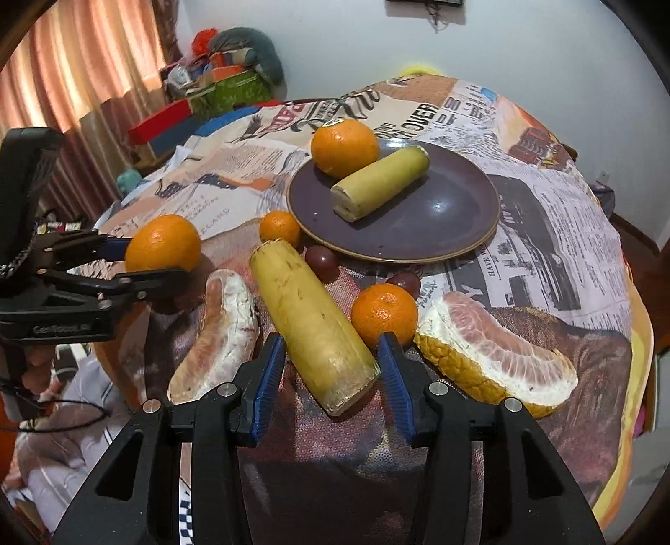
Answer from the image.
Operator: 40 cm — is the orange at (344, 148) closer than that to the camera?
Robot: Yes.
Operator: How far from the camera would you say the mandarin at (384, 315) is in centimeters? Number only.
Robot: 12.6
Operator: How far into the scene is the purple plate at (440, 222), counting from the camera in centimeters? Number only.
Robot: 19.3
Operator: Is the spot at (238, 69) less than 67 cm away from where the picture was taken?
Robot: No.
